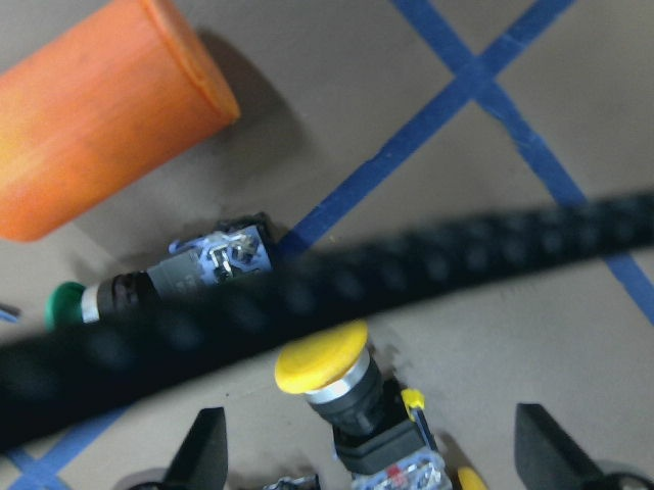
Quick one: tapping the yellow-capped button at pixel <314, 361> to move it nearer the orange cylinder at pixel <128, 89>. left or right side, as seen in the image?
Right.
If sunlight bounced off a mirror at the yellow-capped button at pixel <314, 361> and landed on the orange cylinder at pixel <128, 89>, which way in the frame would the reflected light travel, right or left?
Left.
